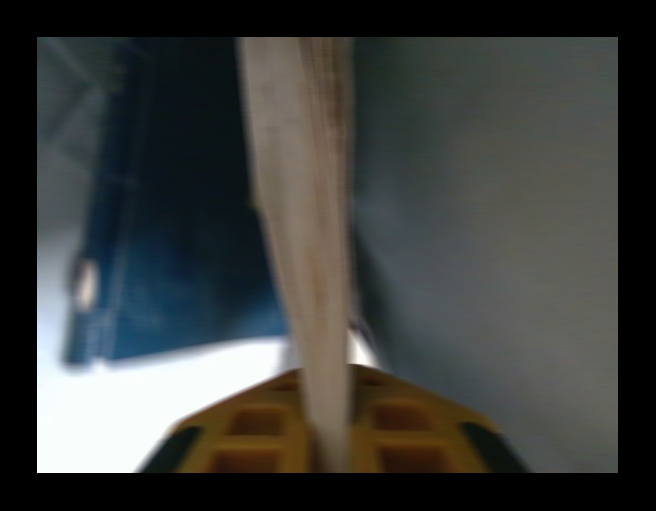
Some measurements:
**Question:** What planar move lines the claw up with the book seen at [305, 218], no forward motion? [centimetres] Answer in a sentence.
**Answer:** For the TCP to aim directly at the book seen at [305, 218], the required in-plane correction is 0.4 centimeters left and 4.8 centimeters up.

